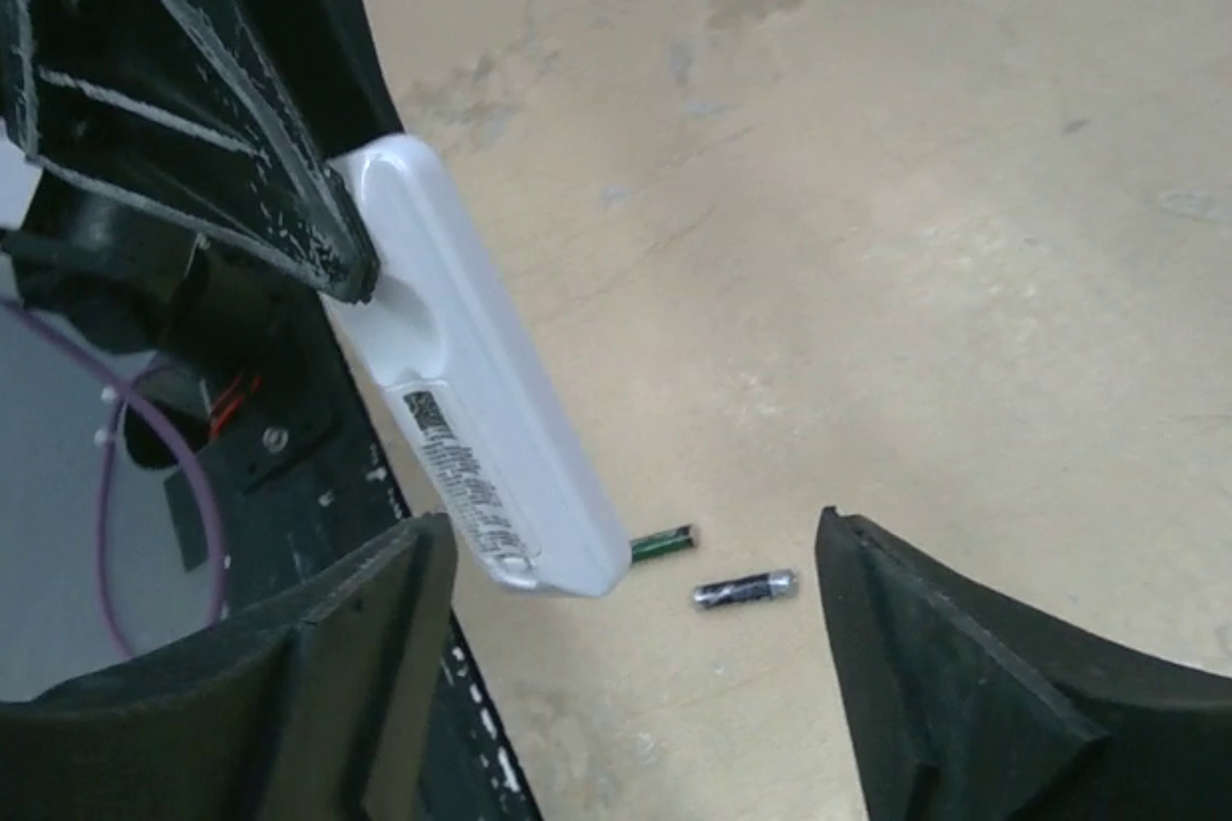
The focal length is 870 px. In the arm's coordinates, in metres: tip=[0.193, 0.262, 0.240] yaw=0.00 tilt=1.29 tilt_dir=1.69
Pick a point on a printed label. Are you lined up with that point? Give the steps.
Printed label: at (465, 484)
Going straight down, the gripper lands at: (856, 656)
Error right in the picture ≈ -0.066 m
Error up in the picture ≈ 0.025 m
Picture right, in the arm's axes = (cos(yaw), sin(yaw)) = (cos(0.00), sin(0.00)) = (1.000, 0.000)
Picture up, in the arm's axes = (-sin(yaw), cos(yaw)) = (0.000, 1.000)
Move = error right × picture right + error up × picture up = -0.066 × (1.000, 0.000) + 0.025 × (0.000, 1.000) = (-0.066, 0.025) m
Goal = tip + move = (0.193, 0.262) + (-0.066, 0.025) = (0.127, 0.287) m
Length of the move = √((-0.066)² + 0.025²) = 0.071 m
Lined up (within 0.02 m)? 0.071 ≥ 0.02, so no
